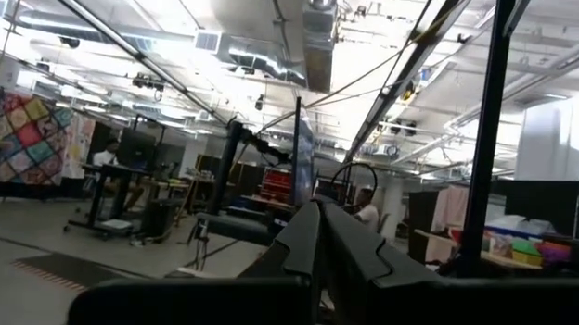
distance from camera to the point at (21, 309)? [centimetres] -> about 200.4 centimetres
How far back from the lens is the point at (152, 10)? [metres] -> about 3.505 metres
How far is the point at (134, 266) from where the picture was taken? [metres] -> about 3.166 metres
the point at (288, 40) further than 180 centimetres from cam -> yes
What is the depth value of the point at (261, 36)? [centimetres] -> about 359.9 centimetres
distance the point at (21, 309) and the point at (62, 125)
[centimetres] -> about 417.4 centimetres
